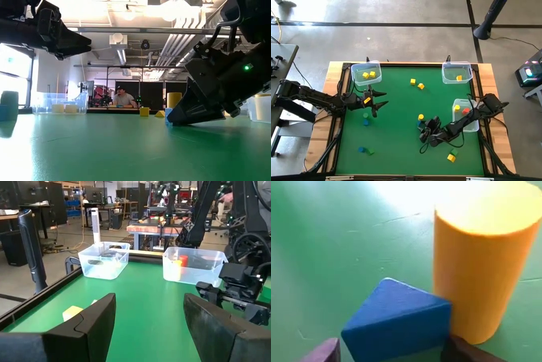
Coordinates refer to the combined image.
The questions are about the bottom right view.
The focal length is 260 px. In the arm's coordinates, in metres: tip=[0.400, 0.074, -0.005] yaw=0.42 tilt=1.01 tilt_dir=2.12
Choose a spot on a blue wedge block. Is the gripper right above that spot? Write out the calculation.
Blue wedge block: at (394, 322)
Spot straight below the gripper: (396, 346)
Error right in the picture ~ 0.002 m
Error up in the picture ~ 0.001 m
Picture right, in the arm's axes = (cos(yaw), sin(yaw)) = (cos(0.42), sin(0.42)) = (0.913, 0.408)
Picture up, in the arm's axes = (-sin(yaw), cos(yaw)) = (-0.408, 0.913)
Move = error right * picture right + error up * picture up = 0.002 * (0.913, 0.408) + 0.001 * (-0.408, 0.913) = (0.001, 0.002) m
New position = tip + move = (0.400, 0.074) + (0.001, 0.002) = (0.401, 0.076) m
Distance to move = sqrt(0.001**2 + 0.002**2) = 0.002 m
Lined up (within 0.02 m)? 0.002 < 0.02, so yes
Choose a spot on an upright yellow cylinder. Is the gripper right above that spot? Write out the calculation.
Upright yellow cylinder: at (486, 254)
Spot straight below the gripper: (396, 346)
Error right in the picture ~ 0.031 m
Error up in the picture ~ 0.003 m
Picture right, in the arm's axes = (cos(yaw), sin(yaw)) = (cos(0.42), sin(0.42)) = (0.913, 0.408)
Picture up, in the arm's axes = (-sin(yaw), cos(yaw)) = (-0.408, 0.913)
Move = error right * picture right + error up * picture up = 0.031 * (0.913, 0.408) + 0.003 * (-0.408, 0.913) = (0.027, 0.015) m
New position = tip + move = (0.400, 0.074) + (0.027, 0.015) = (0.427, 0.089) m
Distance to move = sqrt(0.027**2 + 0.015**2) = 0.031 m
Lined up (within 0.02 m)? 0.031 >= 0.02, so no
